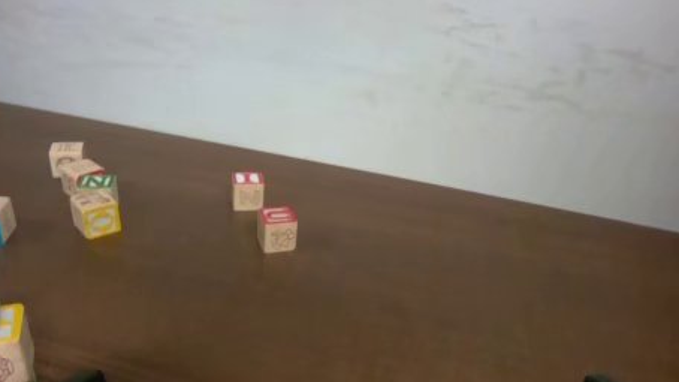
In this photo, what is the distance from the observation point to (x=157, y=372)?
0.30 m

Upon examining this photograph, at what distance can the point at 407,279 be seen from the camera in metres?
0.43

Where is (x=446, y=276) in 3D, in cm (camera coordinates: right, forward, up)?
(9.8, 44.2, -7.9)

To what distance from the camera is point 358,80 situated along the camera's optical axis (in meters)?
0.59

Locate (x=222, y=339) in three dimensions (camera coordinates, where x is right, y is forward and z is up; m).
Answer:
(-0.082, 0.336, -0.104)

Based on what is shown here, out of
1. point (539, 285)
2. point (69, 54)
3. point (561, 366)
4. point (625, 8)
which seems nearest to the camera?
point (561, 366)

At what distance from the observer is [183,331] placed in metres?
0.34

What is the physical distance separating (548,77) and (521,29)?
62 mm

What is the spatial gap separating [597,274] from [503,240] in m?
0.10

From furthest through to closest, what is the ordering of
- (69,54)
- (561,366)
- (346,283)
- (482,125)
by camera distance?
(69,54)
(482,125)
(346,283)
(561,366)

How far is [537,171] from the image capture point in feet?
1.95

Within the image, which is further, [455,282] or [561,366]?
[455,282]

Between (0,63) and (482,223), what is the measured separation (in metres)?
0.67

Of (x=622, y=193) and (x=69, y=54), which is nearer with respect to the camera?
(x=622, y=193)

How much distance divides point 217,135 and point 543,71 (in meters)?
0.41

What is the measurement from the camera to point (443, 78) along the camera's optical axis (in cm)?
56.9

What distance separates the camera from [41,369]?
0.29 m

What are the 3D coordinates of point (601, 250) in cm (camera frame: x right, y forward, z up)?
(28.8, 52.5, -6.6)

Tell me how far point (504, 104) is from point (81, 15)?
1.749 ft

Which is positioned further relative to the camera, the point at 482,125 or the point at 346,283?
the point at 482,125

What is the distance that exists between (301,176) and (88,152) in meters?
0.26

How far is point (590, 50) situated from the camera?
1.724 feet

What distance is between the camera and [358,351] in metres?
0.34
